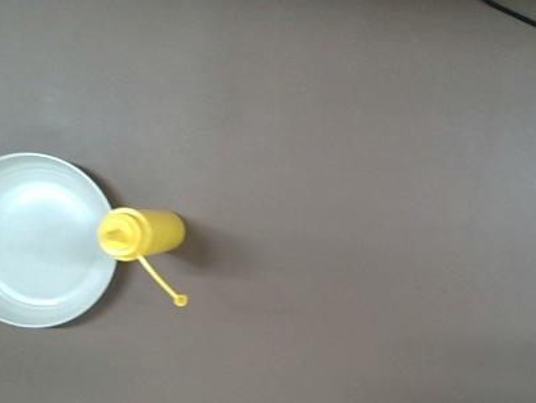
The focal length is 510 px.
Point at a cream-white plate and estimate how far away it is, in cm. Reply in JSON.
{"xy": [26, 259], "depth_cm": 58.7}
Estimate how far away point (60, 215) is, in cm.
58.2
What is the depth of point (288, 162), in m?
0.581
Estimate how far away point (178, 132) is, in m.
0.581
